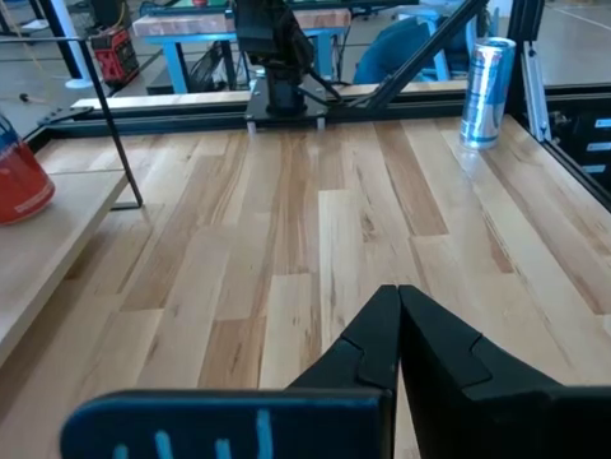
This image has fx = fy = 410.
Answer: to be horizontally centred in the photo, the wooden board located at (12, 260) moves right.
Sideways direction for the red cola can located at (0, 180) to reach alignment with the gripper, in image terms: right.
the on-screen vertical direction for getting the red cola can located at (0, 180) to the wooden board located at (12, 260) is down
